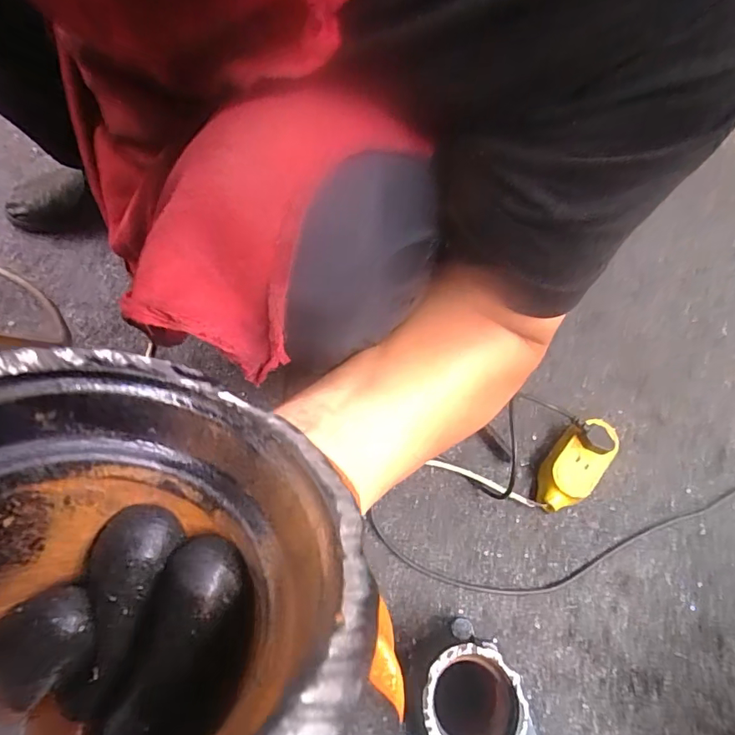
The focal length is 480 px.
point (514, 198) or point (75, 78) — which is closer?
point (514, 198)

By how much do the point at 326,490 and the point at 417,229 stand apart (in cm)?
17.5

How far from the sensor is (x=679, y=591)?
1.785ft

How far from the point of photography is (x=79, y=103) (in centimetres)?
43.9

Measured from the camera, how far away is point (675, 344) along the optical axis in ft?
2.37

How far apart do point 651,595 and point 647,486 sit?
12.6cm

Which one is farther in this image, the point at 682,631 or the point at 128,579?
the point at 682,631

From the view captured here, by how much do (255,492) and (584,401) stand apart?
62.4 cm

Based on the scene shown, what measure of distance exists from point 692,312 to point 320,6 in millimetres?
770

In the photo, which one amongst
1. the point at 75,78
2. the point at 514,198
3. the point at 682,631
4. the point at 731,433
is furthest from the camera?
the point at 731,433

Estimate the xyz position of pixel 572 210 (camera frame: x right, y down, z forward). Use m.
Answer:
(0.096, -0.073, 0.225)

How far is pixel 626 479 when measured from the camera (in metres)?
0.60

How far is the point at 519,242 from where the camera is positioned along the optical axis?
24.8 centimetres

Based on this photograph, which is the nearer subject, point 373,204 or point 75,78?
point 373,204

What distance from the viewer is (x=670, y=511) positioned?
58.8cm

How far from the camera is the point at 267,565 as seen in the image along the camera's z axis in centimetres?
10.4

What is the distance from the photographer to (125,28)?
24.6 centimetres

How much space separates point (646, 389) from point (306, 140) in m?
0.64

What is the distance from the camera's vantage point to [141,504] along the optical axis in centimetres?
11.9

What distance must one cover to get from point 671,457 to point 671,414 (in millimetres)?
67

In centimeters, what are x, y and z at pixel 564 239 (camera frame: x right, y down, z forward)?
(9.7, -6.3, 23.8)

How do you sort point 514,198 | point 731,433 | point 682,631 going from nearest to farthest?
point 514,198, point 682,631, point 731,433

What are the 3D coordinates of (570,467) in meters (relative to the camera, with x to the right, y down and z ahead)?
(0.240, 0.118, 0.571)
